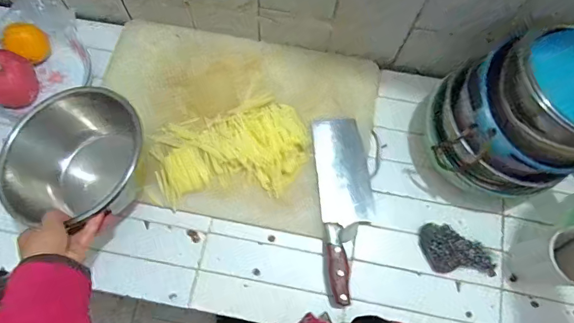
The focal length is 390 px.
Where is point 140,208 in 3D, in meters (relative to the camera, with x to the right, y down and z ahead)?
(-0.247, 0.080, 0.658)

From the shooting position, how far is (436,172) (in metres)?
0.68

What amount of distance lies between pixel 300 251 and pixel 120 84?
0.44 metres

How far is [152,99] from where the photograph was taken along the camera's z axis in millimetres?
698

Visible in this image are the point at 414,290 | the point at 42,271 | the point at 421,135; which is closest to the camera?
the point at 42,271

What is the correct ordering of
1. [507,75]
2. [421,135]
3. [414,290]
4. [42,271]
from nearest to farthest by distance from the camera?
[42,271]
[507,75]
[414,290]
[421,135]

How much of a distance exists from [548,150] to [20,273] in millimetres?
638

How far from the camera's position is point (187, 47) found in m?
0.73

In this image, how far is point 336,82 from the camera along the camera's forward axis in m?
0.71

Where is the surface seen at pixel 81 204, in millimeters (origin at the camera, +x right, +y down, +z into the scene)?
(-333, 70, 630)

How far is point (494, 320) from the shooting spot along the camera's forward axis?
2.028ft

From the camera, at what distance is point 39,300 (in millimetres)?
387

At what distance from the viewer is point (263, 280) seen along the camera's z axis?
0.63 meters

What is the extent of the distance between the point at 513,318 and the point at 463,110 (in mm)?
335

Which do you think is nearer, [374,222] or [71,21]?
[374,222]

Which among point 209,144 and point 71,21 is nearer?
point 209,144

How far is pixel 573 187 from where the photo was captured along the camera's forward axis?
26.57 inches

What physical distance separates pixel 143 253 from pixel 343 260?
1.051ft

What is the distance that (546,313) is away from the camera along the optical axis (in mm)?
629

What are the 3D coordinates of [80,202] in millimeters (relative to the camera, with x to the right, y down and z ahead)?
(-337, 66, 632)

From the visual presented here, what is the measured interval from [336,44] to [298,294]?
431 millimetres

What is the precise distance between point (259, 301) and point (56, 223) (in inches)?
12.40

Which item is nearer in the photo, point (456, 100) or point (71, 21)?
point (456, 100)
